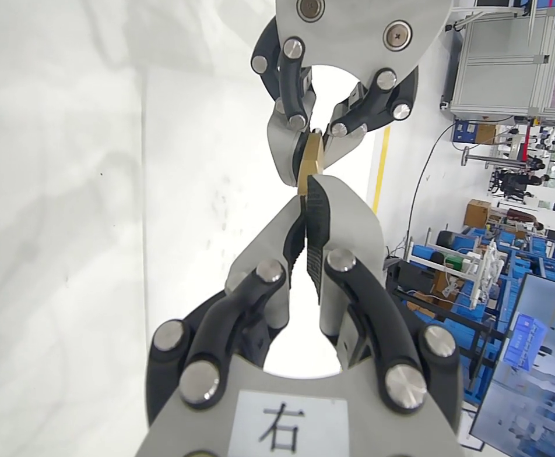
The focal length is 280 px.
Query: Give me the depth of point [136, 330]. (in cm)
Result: 25.7 centimeters
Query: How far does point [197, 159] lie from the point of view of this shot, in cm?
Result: 24.3 centimeters
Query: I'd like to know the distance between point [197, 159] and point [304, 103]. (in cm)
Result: 13.9 centimeters
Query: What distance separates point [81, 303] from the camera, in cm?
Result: 21.9 centimeters
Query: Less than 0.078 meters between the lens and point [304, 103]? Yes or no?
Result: No
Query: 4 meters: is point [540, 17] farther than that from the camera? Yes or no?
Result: No
